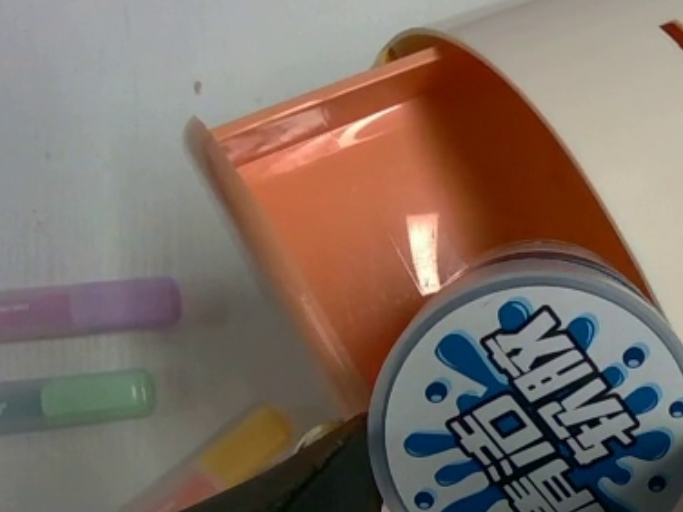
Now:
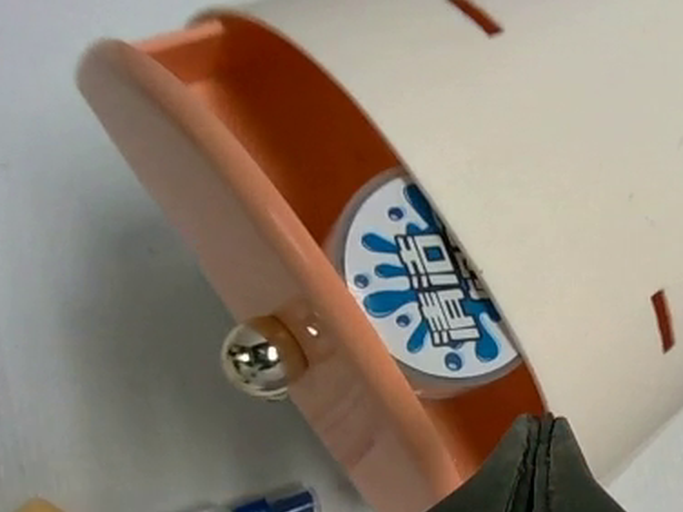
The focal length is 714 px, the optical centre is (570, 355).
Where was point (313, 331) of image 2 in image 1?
moved
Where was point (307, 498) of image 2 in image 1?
hidden
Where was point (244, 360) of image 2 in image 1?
moved
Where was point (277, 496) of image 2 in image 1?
hidden
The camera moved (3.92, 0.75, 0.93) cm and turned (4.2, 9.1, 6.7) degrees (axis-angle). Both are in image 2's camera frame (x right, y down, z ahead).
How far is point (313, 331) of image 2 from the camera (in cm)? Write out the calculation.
Match in image 1: it moved, so can't triangulate
Depth ≈ 18.4 cm
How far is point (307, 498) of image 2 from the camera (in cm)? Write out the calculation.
Match in image 1: hidden, so can't triangulate
Depth ≈ 38.0 cm
